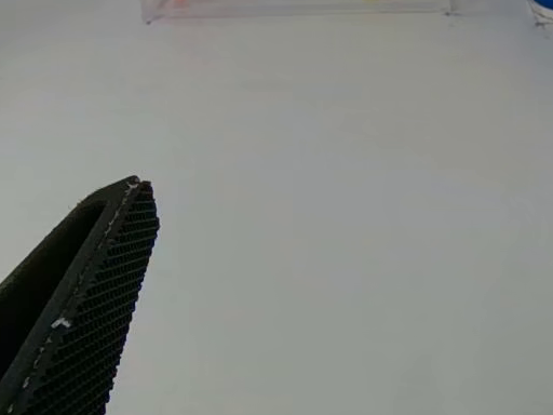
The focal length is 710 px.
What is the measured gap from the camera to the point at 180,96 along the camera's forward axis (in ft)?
1.482

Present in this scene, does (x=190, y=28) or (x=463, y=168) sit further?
(x=190, y=28)

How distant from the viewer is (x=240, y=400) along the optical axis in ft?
0.850

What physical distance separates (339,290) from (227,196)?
0.091 m

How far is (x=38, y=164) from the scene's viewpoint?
0.402 metres

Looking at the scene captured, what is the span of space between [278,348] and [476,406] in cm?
8.0

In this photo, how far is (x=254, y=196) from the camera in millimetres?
360

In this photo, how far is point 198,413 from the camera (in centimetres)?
25.7

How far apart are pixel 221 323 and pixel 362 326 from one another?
2.26 inches

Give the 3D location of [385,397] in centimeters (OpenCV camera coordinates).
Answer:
(4.0, 6.9, 25.3)

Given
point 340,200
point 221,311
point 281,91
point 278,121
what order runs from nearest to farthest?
point 221,311, point 340,200, point 278,121, point 281,91

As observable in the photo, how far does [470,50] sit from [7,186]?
0.299 meters

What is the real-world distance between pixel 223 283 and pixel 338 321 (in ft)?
0.184

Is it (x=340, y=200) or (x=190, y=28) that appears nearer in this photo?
(x=340, y=200)

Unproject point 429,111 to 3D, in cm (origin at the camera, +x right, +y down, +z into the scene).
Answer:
(9.1, -5.6, 40.8)

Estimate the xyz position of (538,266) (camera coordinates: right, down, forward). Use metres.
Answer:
(0.115, 0.026, 0.297)

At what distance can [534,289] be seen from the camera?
0.286 meters

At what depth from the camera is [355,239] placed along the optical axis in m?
0.325

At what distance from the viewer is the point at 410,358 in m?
0.265

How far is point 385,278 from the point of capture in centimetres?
30.1

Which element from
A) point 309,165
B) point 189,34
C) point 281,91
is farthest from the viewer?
point 189,34

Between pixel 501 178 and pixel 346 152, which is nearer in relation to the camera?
pixel 501 178

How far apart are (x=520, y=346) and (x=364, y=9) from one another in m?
0.342
